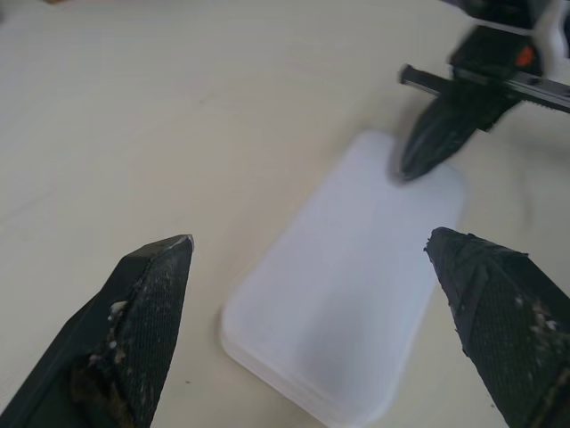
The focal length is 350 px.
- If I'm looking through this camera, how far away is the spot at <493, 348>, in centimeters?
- 7.3 centimeters.
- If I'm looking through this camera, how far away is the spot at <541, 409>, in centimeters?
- 6.1 centimeters.
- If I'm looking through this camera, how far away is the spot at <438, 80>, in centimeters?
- 25.2 centimeters.
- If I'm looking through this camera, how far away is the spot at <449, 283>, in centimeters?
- 9.1 centimeters.
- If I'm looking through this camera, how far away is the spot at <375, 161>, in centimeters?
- 27.9 centimeters.
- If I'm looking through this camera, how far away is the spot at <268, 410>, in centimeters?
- 16.5 centimeters.
